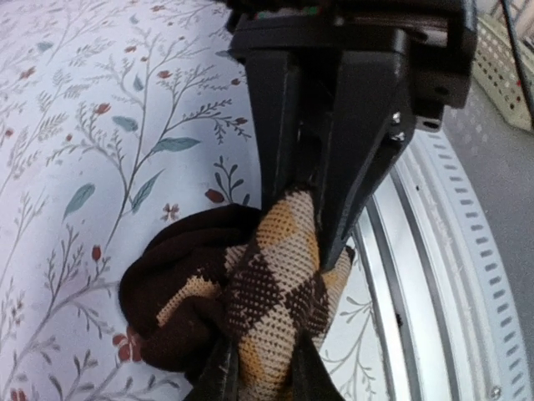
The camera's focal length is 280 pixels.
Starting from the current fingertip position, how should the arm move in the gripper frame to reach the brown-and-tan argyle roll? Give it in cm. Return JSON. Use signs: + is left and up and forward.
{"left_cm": 0.3, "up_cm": 2.7, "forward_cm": -0.1}
